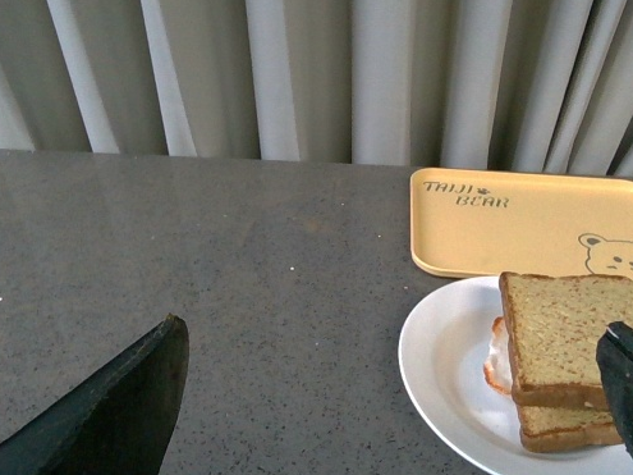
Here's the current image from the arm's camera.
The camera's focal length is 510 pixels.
**Question:** Point (67, 164) is further than point (324, 0) by how much? I need it in centimeters. Number only.
**Answer:** 13.9

**Question:** What depth does the camera see point (281, 268) at? I need it in centimeters. Number only.
**Answer:** 52.8

**Question:** Determine whether point (461, 411) is positioned at a distance of less than 20 centimeters from the camera.
**Answer:** nope

**Question:** Tell me: point (67, 64) or point (12, 279), which is nearer the camera?
**Answer:** point (12, 279)

**Question:** Work out how far point (490, 36) is from the camera's viewpoint. I need it in centimeters. Number only.
**Answer:** 58.9

**Question:** How far does point (12, 279) sit from point (324, 0)? I need it in centimeters. Number only.
**Answer:** 46.5

**Question:** Report the point-to-point distance between point (67, 64) and point (490, 36). I need it in centimeters. Number only.
**Answer:** 53.9

